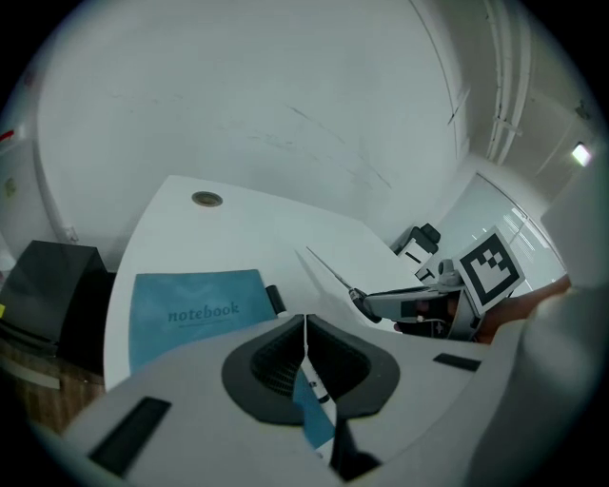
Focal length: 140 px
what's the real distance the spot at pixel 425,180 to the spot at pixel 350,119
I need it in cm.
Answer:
134.4 cm
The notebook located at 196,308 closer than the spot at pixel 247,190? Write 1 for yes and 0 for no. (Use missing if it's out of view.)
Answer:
1
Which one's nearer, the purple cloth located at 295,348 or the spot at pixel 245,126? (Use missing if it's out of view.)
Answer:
missing
